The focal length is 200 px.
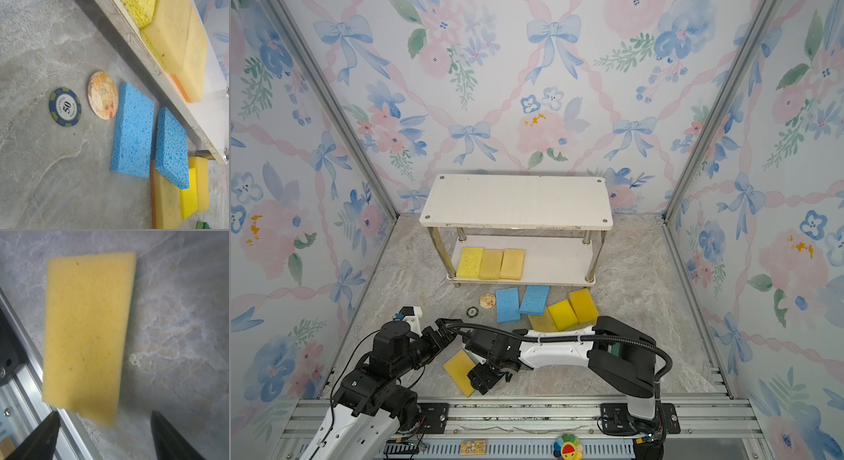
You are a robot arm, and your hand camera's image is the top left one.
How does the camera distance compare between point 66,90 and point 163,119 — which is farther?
point 163,119

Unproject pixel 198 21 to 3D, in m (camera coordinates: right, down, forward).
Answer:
(0.127, -0.128, 0.323)

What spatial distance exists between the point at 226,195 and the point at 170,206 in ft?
1.54

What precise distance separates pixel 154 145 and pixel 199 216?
0.856ft

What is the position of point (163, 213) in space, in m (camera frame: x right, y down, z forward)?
(0.080, 0.150, 0.303)

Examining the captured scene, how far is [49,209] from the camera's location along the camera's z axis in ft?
0.61

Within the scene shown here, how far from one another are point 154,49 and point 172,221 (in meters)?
0.26

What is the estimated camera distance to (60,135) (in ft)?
0.69

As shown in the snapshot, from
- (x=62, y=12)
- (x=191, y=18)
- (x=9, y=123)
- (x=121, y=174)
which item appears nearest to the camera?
(x=9, y=123)

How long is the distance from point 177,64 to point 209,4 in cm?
47.0

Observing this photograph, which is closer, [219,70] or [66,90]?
[66,90]

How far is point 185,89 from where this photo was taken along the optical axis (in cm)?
28.8

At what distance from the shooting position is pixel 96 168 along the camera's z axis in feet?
0.79

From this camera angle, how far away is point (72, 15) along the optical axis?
0.25m

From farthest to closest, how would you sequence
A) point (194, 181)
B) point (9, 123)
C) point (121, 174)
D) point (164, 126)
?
point (194, 181) > point (164, 126) > point (121, 174) > point (9, 123)

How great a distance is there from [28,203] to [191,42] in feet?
0.91

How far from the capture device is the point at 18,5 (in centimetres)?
20.1

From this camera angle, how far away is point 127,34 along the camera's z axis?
229 millimetres

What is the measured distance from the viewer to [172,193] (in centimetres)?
33.4

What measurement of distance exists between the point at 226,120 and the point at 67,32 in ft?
1.40

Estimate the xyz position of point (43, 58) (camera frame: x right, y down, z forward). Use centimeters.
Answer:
(-7.2, -5.2, 21.1)

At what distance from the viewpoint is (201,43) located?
0.33 m

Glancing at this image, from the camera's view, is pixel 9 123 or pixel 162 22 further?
pixel 162 22
